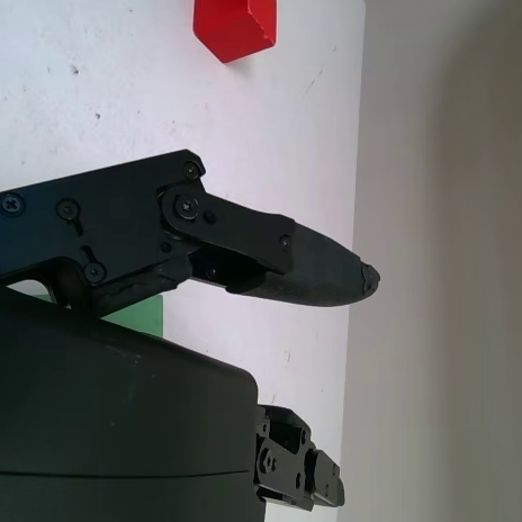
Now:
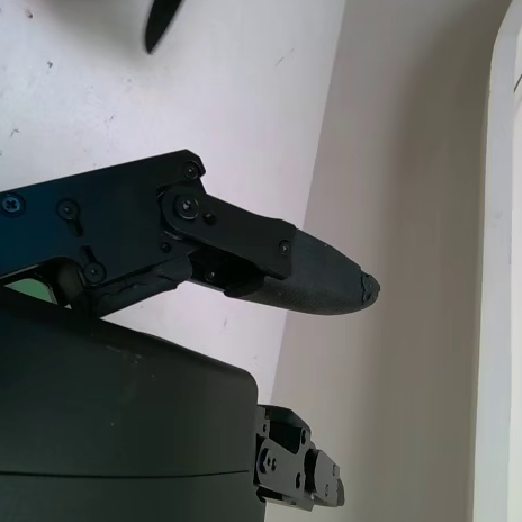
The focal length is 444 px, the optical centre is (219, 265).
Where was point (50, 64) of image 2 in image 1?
[98, 116]
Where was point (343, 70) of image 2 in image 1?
[370, 86]
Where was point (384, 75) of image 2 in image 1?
[413, 85]
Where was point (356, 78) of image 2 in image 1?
[384, 92]
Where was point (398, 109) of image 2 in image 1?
[434, 117]
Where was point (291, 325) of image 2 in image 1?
[353, 352]
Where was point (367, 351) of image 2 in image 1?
[439, 372]
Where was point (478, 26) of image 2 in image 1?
[506, 22]
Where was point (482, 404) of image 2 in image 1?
out of view
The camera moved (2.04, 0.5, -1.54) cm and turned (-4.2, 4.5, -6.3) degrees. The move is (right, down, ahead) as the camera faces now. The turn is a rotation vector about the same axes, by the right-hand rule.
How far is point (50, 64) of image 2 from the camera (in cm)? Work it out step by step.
In image 1: (98, 116)
Lens distortion: small
With the camera's turn undone = (98, 116) rotated by (4.2, -4.5, 6.3) degrees = (76, 60)
Shift in x = 76 - 50 = 26 px
Pixels from centre = 76 - 219 = -143 px
Depth = (focal length * move right - pixels from centre * move ahead) / shift = (444 * 2.04 - (-143) * (-1.54)) / 26 = (905.76 - 220.22) / 26 = 685.54 / 26 = 26.4 cm
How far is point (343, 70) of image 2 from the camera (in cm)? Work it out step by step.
In image 1: (370, 86)
Lens distortion: small
With the camera's turn undone = (370, 86) rotated by (4.2, -4.5, 6.3) degrees = (357, 68)
Shift in x = 357 - 343 = 14 px
Pixels from centre = 357 - 219 = 138 px
Depth = (focal length * move right - pixels from centre * move ahead) / shift = (444 * 2.04 - 138 * (-1.54)) / 14 = (905.76 - (-212.52)) / 14 = 1118.28 / 14 = 79.9 cm
